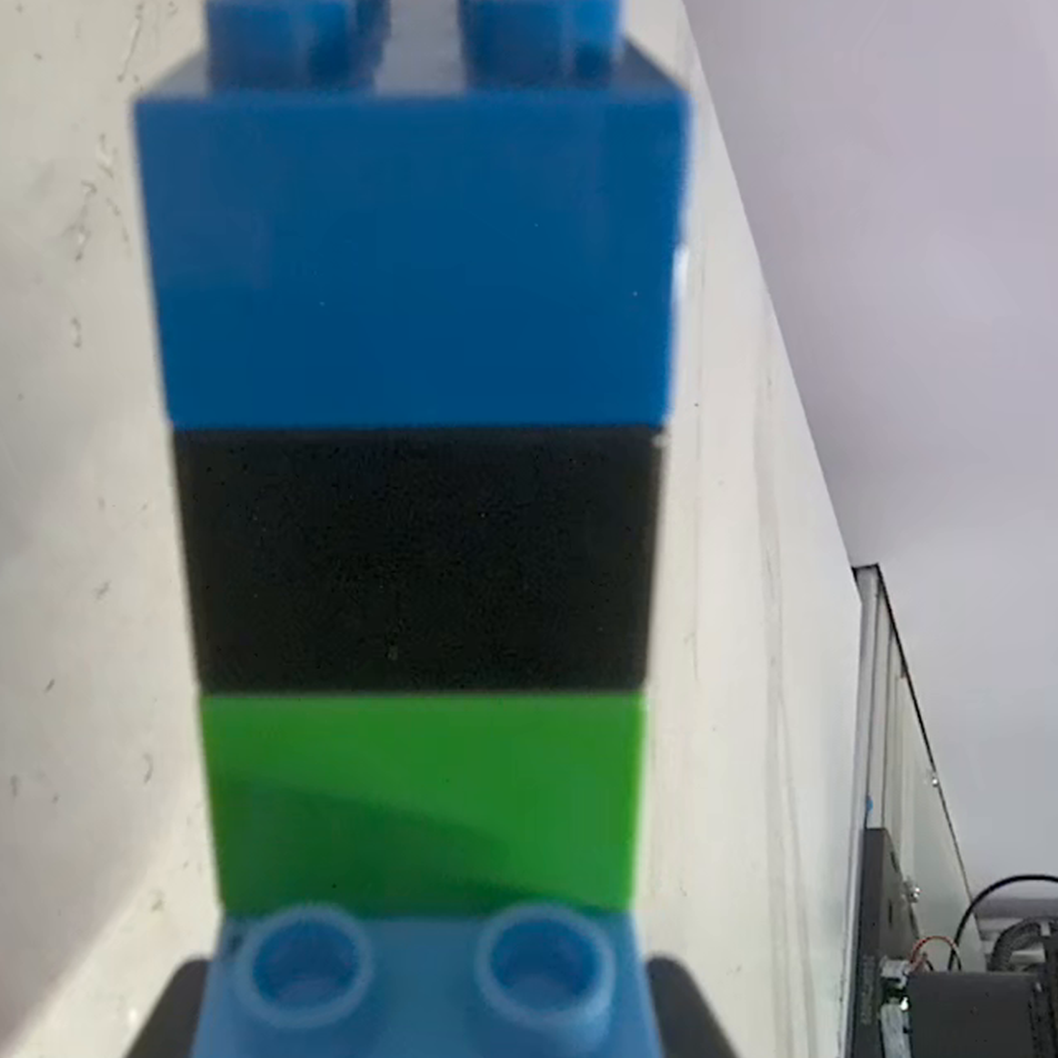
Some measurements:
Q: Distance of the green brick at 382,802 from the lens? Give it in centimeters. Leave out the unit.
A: 7.9
